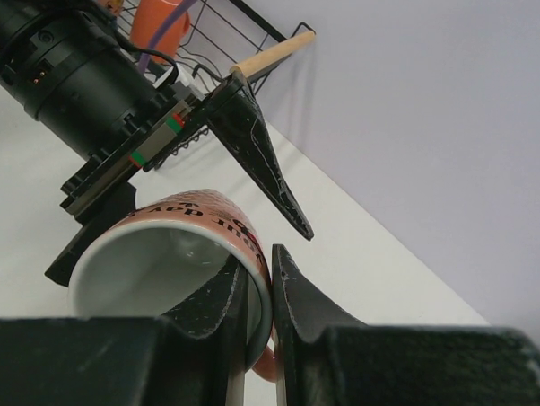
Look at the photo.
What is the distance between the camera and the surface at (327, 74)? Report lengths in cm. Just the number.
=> 61.9
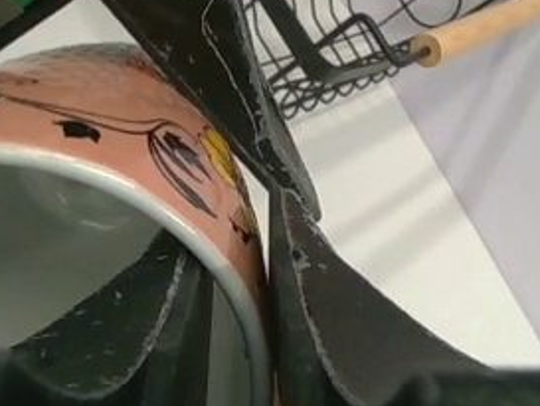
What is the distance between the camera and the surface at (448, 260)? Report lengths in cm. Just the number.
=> 65.9
